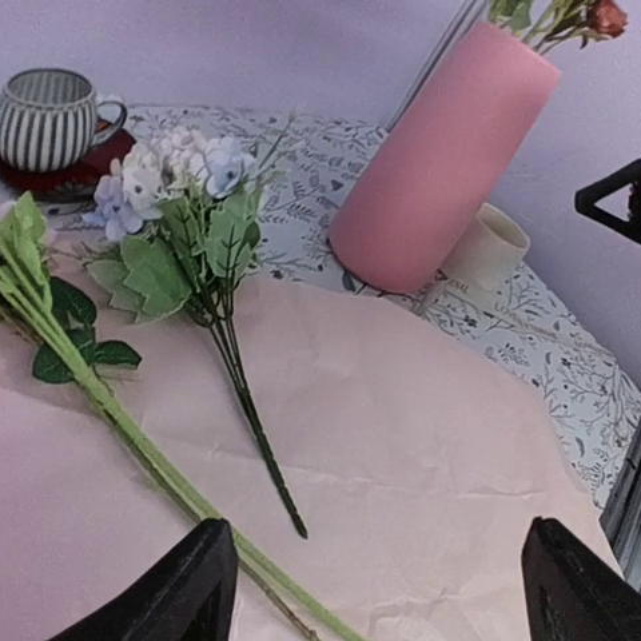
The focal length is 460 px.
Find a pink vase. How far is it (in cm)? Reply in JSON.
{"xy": [407, 210], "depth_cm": 40.0}
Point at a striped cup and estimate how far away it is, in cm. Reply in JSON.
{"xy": [46, 116], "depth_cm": 27.6}
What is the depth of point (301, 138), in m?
0.629
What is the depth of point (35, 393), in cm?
21.9
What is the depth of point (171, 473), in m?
0.226
